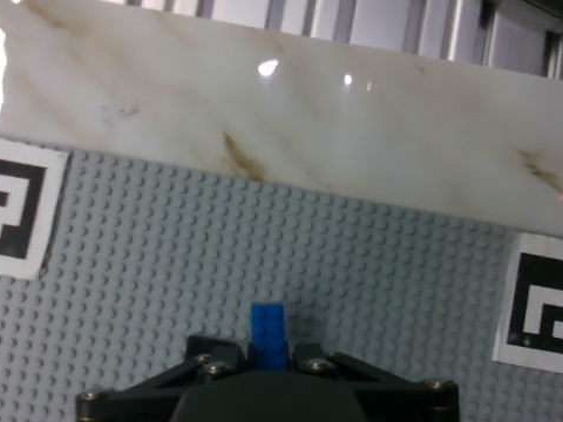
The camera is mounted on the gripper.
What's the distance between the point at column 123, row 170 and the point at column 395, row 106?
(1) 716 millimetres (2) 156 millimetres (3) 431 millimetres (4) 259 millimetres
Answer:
(2)
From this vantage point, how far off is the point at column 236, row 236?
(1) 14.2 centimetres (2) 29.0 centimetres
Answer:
(2)
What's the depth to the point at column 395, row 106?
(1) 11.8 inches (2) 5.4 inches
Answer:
(1)
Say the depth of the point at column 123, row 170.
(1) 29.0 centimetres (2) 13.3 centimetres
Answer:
(1)
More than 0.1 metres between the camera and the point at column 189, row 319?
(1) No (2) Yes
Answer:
(2)
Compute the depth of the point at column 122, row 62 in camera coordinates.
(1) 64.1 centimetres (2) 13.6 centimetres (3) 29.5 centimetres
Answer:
(3)
